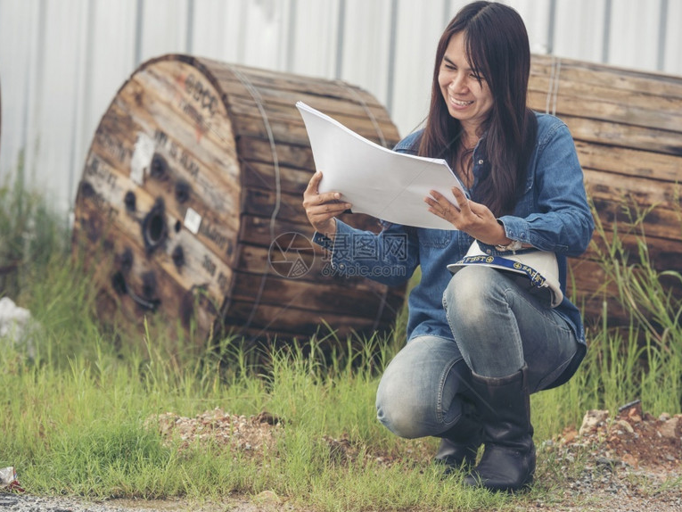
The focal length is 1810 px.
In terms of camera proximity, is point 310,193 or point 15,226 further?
point 15,226

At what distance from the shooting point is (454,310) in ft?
15.3

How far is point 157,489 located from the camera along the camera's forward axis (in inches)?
185

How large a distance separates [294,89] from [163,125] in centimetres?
72

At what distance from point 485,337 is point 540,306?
1.05ft

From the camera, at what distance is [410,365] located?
490cm

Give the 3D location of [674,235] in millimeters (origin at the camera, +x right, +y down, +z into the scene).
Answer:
(1347, -81, 7296)

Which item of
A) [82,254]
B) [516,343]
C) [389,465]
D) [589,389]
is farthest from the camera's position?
[82,254]

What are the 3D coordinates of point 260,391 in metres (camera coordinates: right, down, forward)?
(-0.29, 0.49, 6.60)

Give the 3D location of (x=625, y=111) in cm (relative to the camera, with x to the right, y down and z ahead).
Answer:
(120, -61, 761)

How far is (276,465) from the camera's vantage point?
16.7 feet

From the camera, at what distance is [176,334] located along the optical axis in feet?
25.6

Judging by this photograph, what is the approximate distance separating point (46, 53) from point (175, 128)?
142 inches

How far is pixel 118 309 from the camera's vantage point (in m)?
8.60

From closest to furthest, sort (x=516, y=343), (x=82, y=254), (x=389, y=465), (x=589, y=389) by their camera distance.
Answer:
(x=516, y=343) → (x=389, y=465) → (x=589, y=389) → (x=82, y=254)

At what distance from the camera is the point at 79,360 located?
7.31 meters

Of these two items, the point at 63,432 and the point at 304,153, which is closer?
the point at 63,432

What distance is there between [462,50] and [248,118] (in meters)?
2.63

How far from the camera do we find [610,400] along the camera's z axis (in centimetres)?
663

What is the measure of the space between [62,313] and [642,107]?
2.81 metres

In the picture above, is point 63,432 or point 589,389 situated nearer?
point 63,432

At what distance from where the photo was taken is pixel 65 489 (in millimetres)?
4661

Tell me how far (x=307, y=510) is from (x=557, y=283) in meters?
0.91
